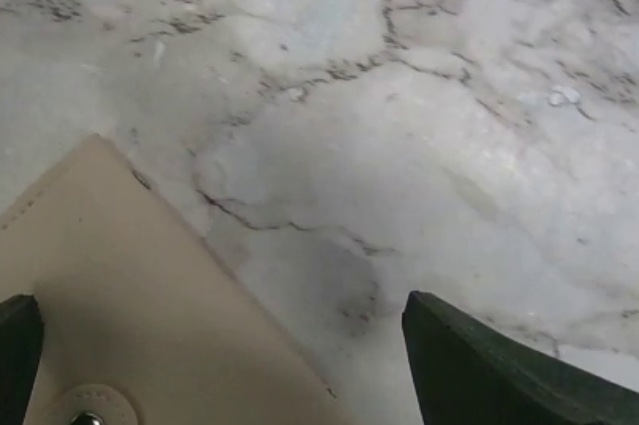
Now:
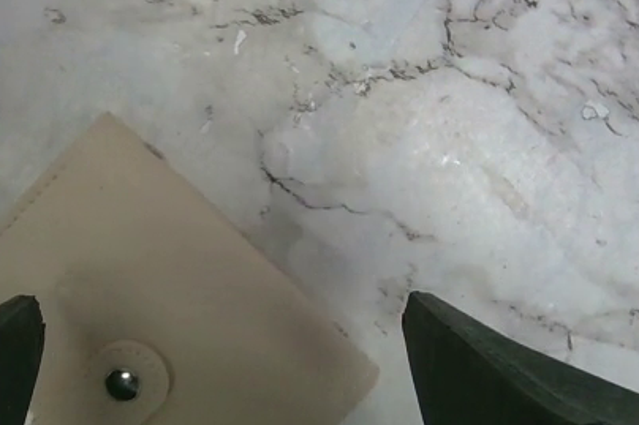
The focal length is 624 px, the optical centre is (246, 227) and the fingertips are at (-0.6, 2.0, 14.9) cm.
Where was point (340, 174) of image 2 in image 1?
[285, 190]
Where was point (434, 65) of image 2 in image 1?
[377, 61]
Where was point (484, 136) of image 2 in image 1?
[441, 135]
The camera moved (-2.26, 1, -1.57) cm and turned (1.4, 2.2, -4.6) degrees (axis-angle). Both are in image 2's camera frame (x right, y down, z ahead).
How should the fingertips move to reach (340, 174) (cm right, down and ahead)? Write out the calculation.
In image 1: (285, 190)
Lens distortion: small
With the camera's turn undone = (285, 190) rotated by (-1.4, -2.2, 4.6) degrees = (263, 208)
Parallax in x = 263 − 340 = -77 px
Pixels from centre = 263 − 246 = 17 px
Depth = (focal length × move right − pixels from centre × move ahead) ÷ parallax = (624 × (-2.26) − 17 × (-1.57)) ÷ (-77) = (-1410.24 − (-26.69)) ÷ (-77) = -1383.55 ÷ (-77) = 18.0 cm
Right of the camera = (x − centre x) × depth ÷ focal length = (340 − 246) × 18.0 ÷ 624 = 2.7 cm
Down from the camera = (y − centre y) × depth ÷ focal length = (174 − 227) × 18.0 ÷ 624 = -1.5 cm
Offset = (right, down, depth) − fingertips = (2.7, -1.5, 18.0) − (-0.6, 2.0, 14.9) = (3.3, -3.5, 3.1) cm
Between the fingers? no
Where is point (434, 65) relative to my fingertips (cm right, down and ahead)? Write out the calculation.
In image 1: (377, 61)
Lens distortion: small
With the camera's turn undone = (377, 61) rotated by (-1.4, -2.2, 4.6) degrees = (364, 88)
Parallax in x = 364 − 434 = -70 px
Pixels from centre = 364 − 246 = 118 px
Depth = (focal length × move right − pixels from centre × move ahead) ÷ parallax = (624 × (-2.26) − 118 × (-1.57)) ÷ (-70) = (-1410.24 − (-185.26)) ÷ (-70) = -1224.98 ÷ (-70) = 17.5 cm
Right of the camera = (x − centre x) × depth ÷ focal length = (434 − 246) × 17.5 ÷ 624 = 5.3 cm
Down from the camera = (y − centre y) × depth ÷ focal length = (65 − 227) × 17.5 ÷ 624 = -4.5 cm
Offset = (right, down, depth) − fingertips = (5.3, -4.5, 17.5) − (-0.6, 2.0, 14.9) = (5.9, -6.5, 2.6) cm
Between the fingers? no
